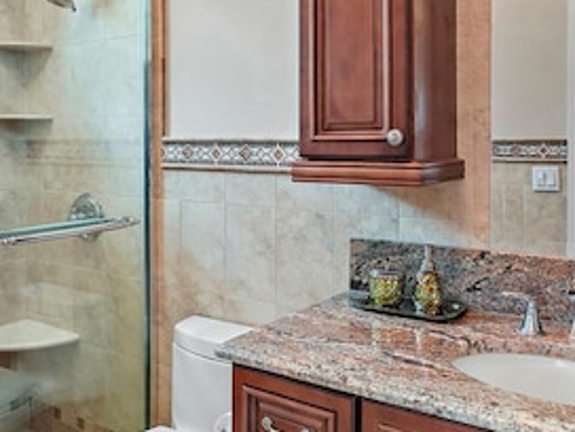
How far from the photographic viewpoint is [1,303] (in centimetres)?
203

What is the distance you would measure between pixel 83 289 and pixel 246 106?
0.85 meters

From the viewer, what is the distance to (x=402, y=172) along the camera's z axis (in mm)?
1558

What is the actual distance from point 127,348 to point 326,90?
1282mm

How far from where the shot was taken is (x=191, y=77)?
7.31ft

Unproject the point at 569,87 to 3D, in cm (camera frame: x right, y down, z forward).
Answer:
(66, -31, 159)

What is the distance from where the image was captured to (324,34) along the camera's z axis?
1.62 m

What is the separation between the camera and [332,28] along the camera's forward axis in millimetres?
1605

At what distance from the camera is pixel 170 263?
235 cm

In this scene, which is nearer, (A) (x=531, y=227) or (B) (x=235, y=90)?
(A) (x=531, y=227)

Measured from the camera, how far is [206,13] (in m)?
2.17

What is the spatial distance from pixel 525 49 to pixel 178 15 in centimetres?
117

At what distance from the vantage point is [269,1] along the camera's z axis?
2.02 m

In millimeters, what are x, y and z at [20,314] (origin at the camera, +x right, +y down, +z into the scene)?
(-859, 309, 2112)

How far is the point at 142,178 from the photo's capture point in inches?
92.1

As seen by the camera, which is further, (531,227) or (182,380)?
(182,380)

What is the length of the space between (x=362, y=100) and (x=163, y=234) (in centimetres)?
104

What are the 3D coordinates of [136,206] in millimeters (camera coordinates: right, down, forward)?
(-540, -39, 2330)

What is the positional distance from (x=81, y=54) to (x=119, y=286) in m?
0.82

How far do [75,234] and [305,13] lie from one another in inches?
43.3

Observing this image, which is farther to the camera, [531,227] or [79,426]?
[79,426]
